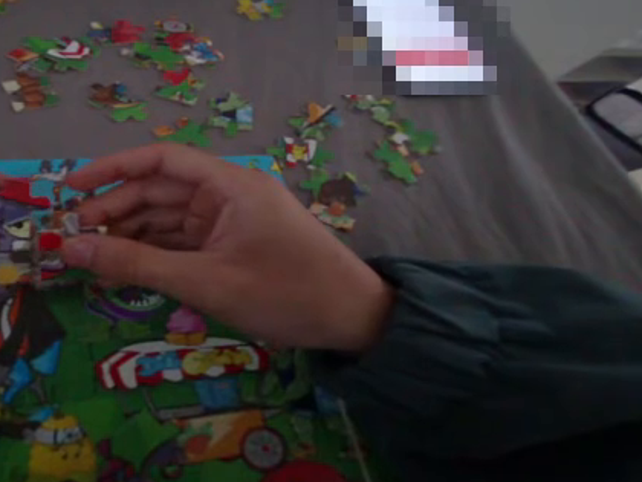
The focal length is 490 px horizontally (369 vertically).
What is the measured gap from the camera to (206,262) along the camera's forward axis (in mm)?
173

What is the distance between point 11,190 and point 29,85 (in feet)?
0.431

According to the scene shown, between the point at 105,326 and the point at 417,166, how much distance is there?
0.235 m

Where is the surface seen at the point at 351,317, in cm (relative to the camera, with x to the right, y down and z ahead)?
(0.8, 3.3, 18.9)

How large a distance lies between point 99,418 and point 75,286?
0.070 m

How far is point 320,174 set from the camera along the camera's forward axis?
314 mm

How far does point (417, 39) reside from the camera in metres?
0.399

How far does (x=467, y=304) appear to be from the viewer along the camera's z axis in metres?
0.207

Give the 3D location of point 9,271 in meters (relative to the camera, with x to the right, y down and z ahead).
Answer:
(-0.113, 0.020, 0.167)

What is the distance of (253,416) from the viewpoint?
0.241 metres

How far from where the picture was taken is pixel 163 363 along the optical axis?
22.9 cm

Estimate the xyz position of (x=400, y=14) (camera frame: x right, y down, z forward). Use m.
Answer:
(0.067, -0.241, 0.408)

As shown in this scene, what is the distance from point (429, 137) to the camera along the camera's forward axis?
36.6 centimetres

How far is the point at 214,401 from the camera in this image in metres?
0.234

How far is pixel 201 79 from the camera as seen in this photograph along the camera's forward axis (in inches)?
11.67
